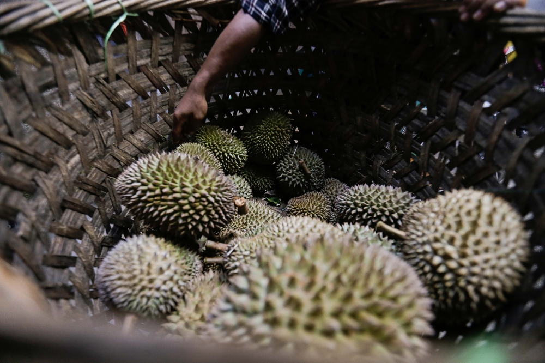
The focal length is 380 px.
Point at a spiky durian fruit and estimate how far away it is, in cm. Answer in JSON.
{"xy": [326, 302], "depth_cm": 37.3}
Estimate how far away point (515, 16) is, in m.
0.49
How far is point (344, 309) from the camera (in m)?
0.37
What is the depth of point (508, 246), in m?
0.46
